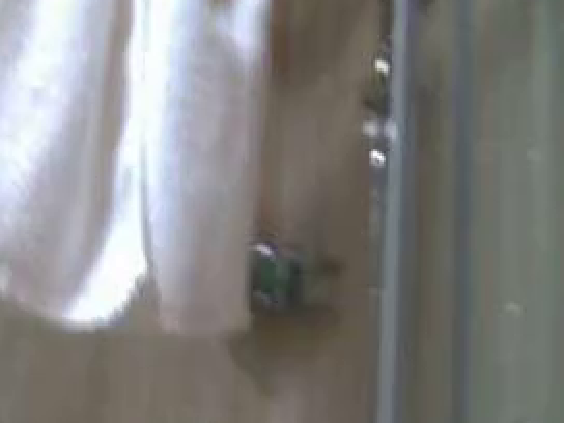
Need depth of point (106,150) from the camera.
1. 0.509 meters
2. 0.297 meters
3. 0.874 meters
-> 1
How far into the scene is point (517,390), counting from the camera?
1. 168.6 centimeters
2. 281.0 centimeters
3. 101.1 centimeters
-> 3
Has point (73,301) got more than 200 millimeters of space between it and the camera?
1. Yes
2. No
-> 1
